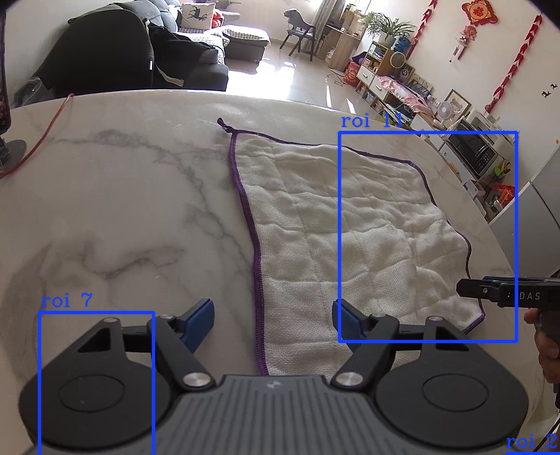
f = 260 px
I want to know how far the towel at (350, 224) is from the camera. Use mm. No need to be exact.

Roughly 240 mm from the viewpoint.

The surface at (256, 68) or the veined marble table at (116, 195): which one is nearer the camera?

That would be the veined marble table at (116, 195).

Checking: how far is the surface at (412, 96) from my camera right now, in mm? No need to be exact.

Roughly 2106 mm from the viewpoint.

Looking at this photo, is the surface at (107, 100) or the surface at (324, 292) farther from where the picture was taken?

That would be the surface at (107, 100).

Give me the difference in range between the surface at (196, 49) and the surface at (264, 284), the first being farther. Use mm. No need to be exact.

Around 646 mm deeper.

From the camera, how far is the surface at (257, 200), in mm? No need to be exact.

I'd estimate 228 mm.

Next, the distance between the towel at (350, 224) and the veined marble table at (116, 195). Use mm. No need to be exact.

My estimate is 215 mm.

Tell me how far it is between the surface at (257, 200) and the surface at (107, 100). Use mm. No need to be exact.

Around 278 mm, point to point.

